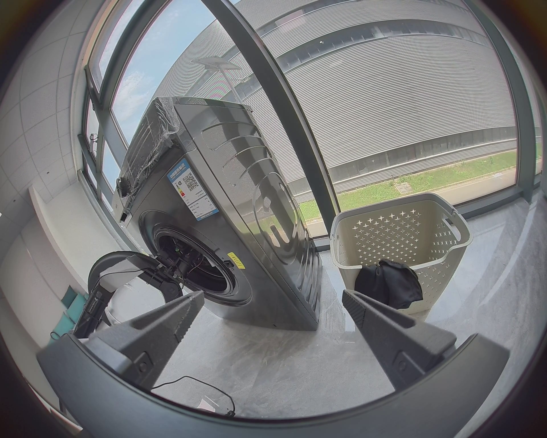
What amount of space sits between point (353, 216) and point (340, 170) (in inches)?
11.95

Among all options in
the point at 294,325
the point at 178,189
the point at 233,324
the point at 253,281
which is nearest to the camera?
the point at 178,189

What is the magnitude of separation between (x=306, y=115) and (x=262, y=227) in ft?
1.917

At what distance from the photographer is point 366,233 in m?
0.546

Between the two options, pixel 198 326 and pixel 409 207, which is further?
pixel 198 326

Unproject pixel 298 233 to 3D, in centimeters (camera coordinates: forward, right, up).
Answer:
(55.3, 9.7, -5.8)

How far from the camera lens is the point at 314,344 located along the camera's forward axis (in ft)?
1.645

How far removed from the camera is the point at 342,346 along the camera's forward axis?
444 mm

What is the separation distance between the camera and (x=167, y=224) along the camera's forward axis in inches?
14.43

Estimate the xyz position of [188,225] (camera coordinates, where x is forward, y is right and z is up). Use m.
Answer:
(0.339, -0.210, -0.018)

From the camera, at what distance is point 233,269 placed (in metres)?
0.395

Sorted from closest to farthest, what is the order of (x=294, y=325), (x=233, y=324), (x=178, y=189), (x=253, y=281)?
(x=178, y=189) → (x=253, y=281) → (x=294, y=325) → (x=233, y=324)

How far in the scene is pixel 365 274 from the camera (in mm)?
323

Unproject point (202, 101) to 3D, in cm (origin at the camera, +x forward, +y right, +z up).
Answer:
(24.8, -15.1, 25.3)

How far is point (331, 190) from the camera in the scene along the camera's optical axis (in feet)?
2.420

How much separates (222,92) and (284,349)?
4.129 ft

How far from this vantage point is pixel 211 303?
65.0 centimetres

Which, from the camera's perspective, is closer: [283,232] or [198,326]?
[283,232]

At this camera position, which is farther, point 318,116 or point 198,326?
point 198,326

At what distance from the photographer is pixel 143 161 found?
0.255 m

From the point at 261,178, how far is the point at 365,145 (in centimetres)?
56.3

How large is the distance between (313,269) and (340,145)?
1.959 feet

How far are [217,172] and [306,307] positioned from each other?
1.663 feet
